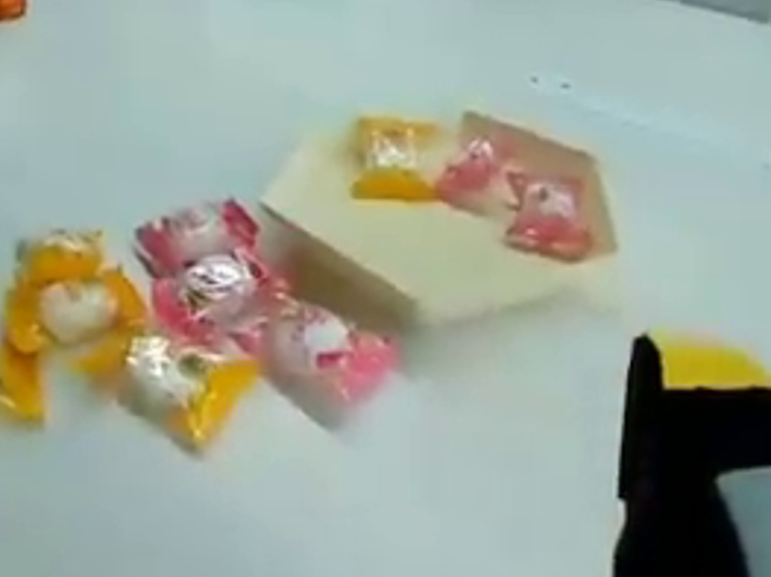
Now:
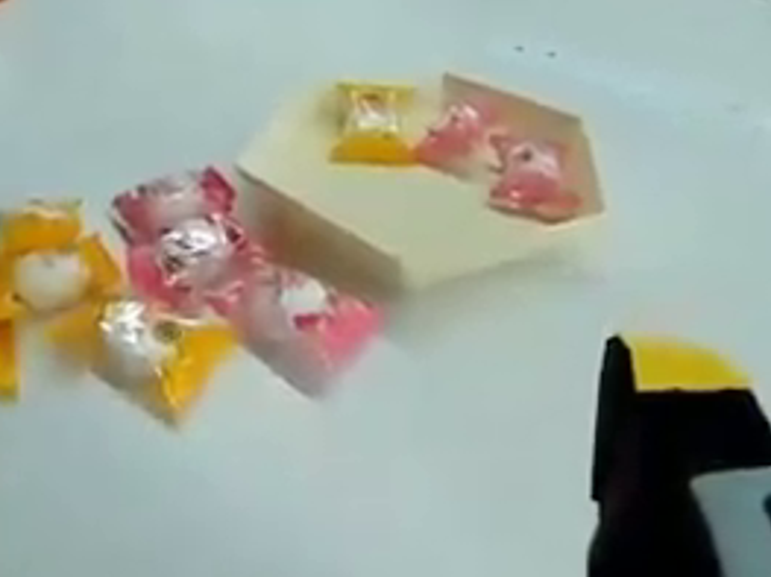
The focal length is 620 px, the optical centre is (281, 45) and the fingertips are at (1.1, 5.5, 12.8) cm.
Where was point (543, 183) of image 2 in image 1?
[559, 221]
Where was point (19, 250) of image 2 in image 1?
[43, 281]
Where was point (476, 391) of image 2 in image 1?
[491, 426]
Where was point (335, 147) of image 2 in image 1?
[356, 183]
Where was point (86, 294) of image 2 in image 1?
[111, 327]
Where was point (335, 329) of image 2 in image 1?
[355, 366]
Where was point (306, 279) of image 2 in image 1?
[328, 316]
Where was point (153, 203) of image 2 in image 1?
[177, 236]
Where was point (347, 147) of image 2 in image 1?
[367, 183]
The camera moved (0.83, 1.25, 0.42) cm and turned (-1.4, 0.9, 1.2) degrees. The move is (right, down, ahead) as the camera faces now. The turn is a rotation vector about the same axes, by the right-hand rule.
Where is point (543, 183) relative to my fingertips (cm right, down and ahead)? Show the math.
In image 1: (559, 221)
Lens distortion: too large to triangulate
Depth by eye ~ 31.3 cm
Right of the camera ~ 14.4 cm
Down from the camera ~ 7.5 cm
From the fingertips = (right, down, depth) - fingertips = (14.4, 7.5, 31.3) - (1.1, 5.5, 12.8) = (13.3, 2.0, 18.5) cm
Is that point where the fingertips would close? no
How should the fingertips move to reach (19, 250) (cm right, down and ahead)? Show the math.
In image 1: (43, 281)
Lens distortion: too large to triangulate
Depth by eye ~ 26.9 cm
Right of the camera ~ -12.7 cm
Down from the camera ~ 9.9 cm
From the fingertips = (right, down, depth) - fingertips = (-12.7, 9.9, 26.9) - (1.1, 5.5, 12.8) = (-13.8, 4.4, 14.1) cm
Is that point where the fingertips would close? no
